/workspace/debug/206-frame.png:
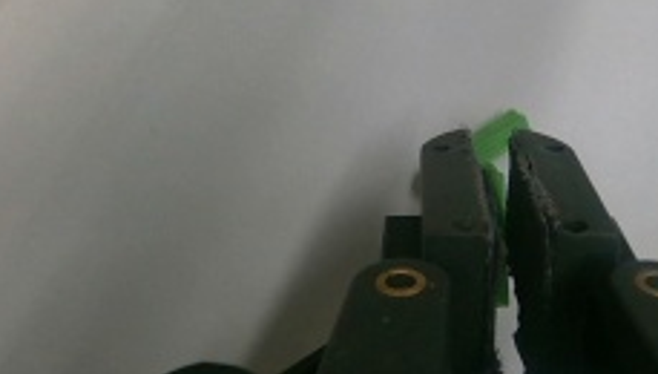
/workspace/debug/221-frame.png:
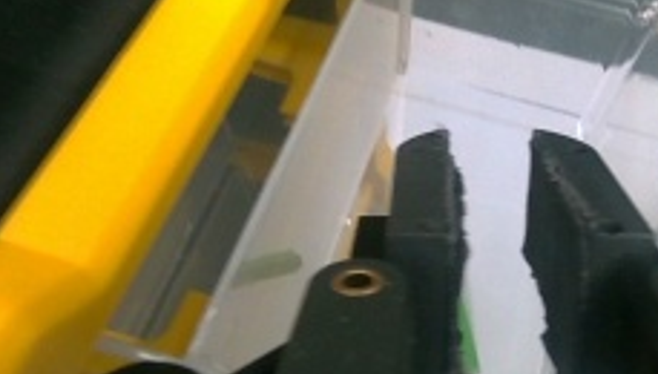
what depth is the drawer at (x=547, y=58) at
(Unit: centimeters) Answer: 17.7
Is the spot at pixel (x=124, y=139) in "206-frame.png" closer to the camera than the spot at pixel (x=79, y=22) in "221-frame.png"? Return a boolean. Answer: False
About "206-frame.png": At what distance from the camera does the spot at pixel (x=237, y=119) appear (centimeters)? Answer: 13.7
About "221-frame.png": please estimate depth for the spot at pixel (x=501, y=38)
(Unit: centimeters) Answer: 17.7
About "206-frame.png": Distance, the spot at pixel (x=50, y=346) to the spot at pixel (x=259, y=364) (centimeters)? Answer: 3.7
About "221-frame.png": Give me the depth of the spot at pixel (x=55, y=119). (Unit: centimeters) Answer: 9.7
